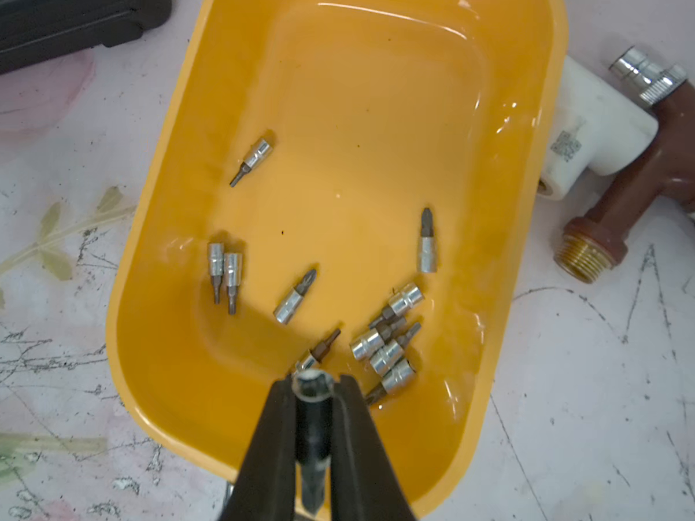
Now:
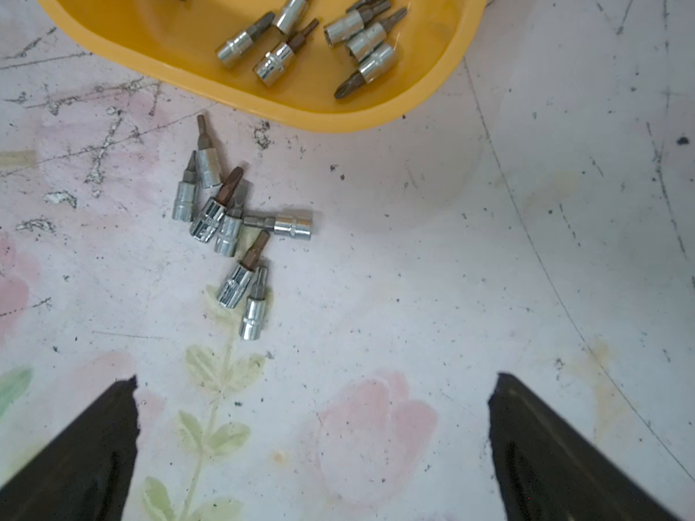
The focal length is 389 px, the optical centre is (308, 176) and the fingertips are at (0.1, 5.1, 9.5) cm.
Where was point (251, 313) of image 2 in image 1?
out of view
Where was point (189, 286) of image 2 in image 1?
out of view
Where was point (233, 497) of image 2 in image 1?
out of view
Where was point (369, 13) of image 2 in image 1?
[387, 331]
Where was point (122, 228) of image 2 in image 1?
[177, 517]
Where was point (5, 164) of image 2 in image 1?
[81, 449]
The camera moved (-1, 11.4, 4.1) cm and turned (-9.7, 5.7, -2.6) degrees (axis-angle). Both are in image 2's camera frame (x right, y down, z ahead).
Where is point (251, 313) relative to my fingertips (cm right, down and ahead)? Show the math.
Same point in image 1: out of view, so can't triangulate
Depth by eye ≈ 19.0 cm
Right of the camera ≈ -2.8 cm
Down from the camera ≈ 6.3 cm
From the fingertips = (right, down, depth) − fingertips = (-2.8, 6.3, 19.0) − (0.1, 5.1, 9.5) = (-2.9, 1.2, 9.5) cm
Between the fingers? no
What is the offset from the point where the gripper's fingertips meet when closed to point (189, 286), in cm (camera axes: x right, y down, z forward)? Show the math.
Same point in image 1: out of view, so can't triangulate
Depth by eye ≈ 20.1 cm
Right of the camera ≈ -6.1 cm
Down from the camera ≈ 5.3 cm
From the fingertips = (right, down, depth) − fingertips = (-6.1, 5.3, 20.1) − (0.1, 5.1, 9.5) = (-6.2, 0.2, 10.6) cm
Between the fingers? no
